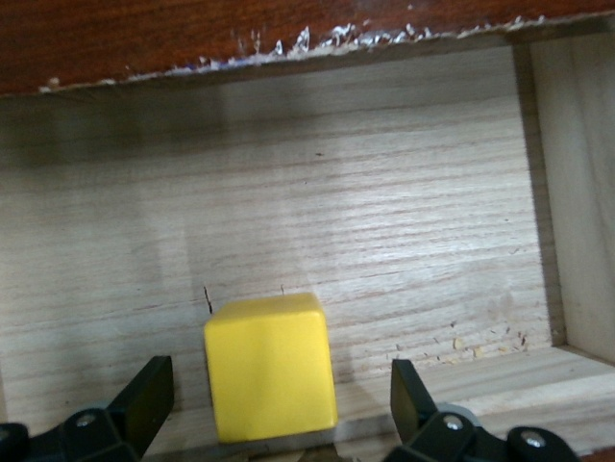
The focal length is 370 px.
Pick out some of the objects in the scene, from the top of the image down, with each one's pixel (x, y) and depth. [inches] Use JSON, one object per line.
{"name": "wooden drawer", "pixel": [453, 215], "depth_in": 8.0}
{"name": "yellow cube", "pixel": [269, 365], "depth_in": 5.9}

